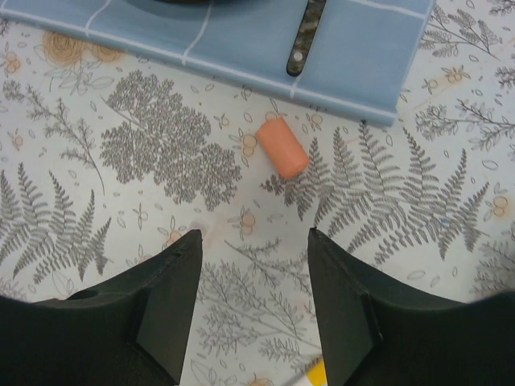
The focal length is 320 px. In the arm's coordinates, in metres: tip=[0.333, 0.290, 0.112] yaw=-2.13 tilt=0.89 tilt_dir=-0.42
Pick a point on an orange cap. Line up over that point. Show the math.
Orange cap: at (288, 157)
Where the gripper would land: (275, 222)
Gap right in the picture: about 0.011 m
Gap up in the picture: about 0.047 m
Picture right, in the arm's axes = (cos(yaw), sin(yaw)) = (cos(-2.13), sin(-2.13)) = (-0.531, -0.848)
Picture up, in the arm's axes = (-sin(yaw), cos(yaw)) = (0.848, -0.531)
Move = gap right * picture right + gap up * picture up = 0.011 * (-0.531, -0.848) + 0.047 * (0.848, -0.531) = (0.034, -0.034) m
New position = tip + move = (0.333, 0.290) + (0.034, -0.034) = (0.367, 0.256) m
Length of the move = sqrt(0.034^2 + (-0.034)^2) = 0.048 m
Lined up to begin with (within 0.02 m)? 0.048 >= 0.02, so no
